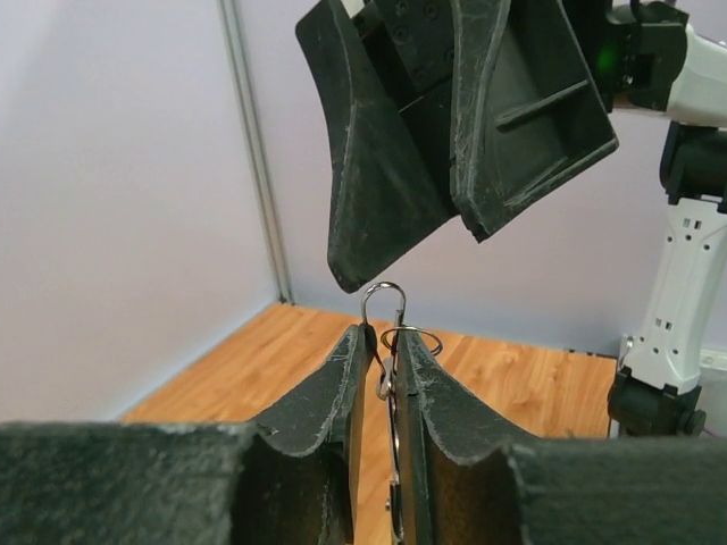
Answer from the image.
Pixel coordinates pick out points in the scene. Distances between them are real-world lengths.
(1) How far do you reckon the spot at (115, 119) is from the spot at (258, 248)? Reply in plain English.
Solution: roughly 396 millimeters
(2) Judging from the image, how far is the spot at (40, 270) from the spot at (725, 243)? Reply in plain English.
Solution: Roughly 838 millimeters.
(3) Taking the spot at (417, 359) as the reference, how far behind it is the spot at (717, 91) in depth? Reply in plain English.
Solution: Approximately 244 millimeters.
